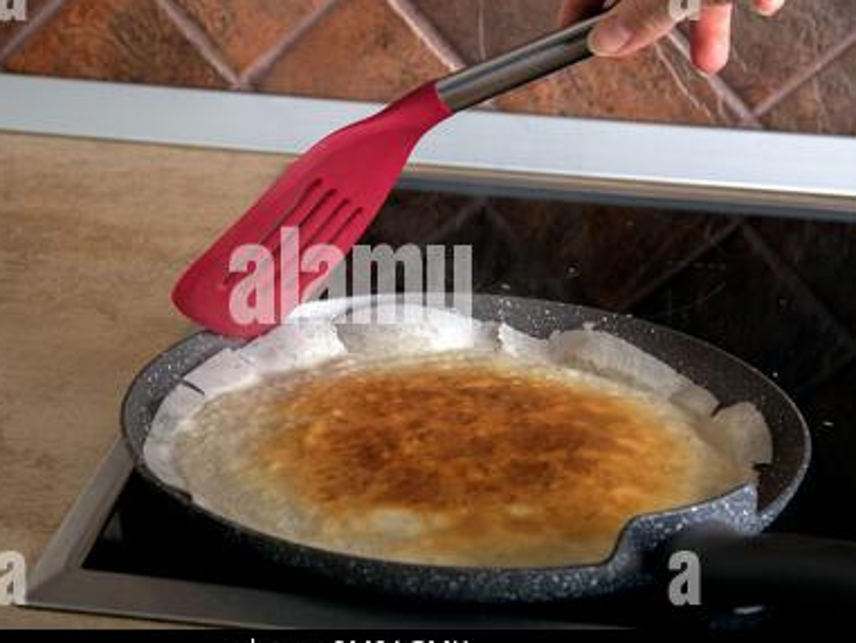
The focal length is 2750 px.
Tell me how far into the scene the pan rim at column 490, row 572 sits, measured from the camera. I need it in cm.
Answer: Maybe 95.7 cm.
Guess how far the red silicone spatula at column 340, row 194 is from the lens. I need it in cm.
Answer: Maybe 117.8 cm.
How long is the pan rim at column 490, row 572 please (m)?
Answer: I'd guess 0.251 m.
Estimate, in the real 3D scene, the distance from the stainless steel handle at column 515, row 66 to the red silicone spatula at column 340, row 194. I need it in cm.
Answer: That's roughly 9.4 cm.
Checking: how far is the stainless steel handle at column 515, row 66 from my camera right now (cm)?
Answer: Its depth is about 114.9 cm.
